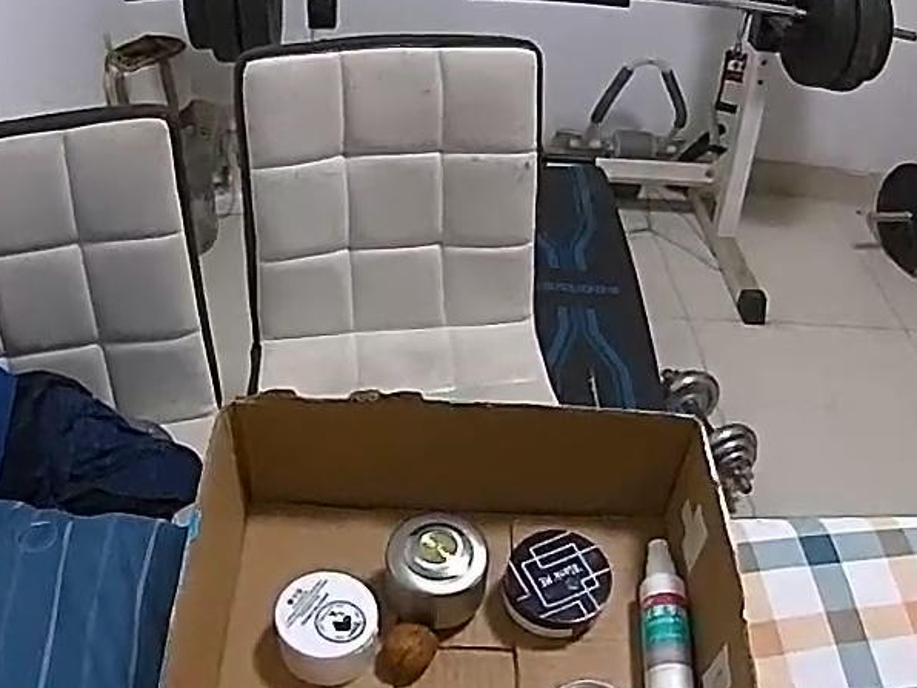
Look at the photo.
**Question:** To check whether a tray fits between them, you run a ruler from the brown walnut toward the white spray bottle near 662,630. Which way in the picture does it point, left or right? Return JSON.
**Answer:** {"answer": "right"}

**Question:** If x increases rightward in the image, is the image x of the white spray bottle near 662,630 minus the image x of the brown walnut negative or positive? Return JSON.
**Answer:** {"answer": "positive"}

